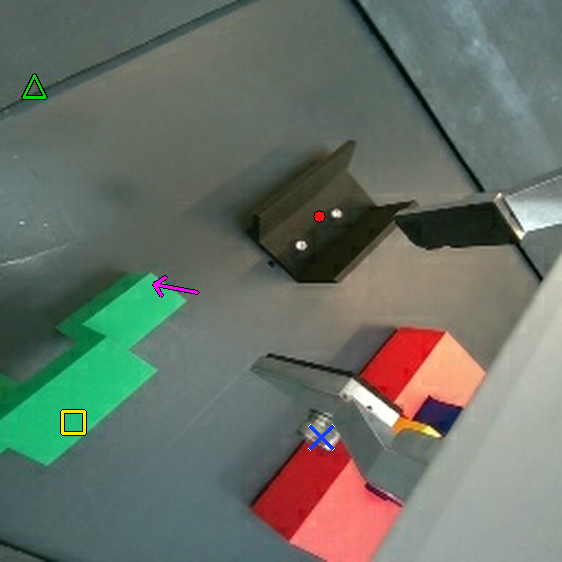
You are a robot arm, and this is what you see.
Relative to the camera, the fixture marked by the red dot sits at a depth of 36.2 centimetres.
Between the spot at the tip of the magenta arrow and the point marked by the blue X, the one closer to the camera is the point marked by the blue X.
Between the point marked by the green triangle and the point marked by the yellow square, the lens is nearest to the point marked by the yellow square.
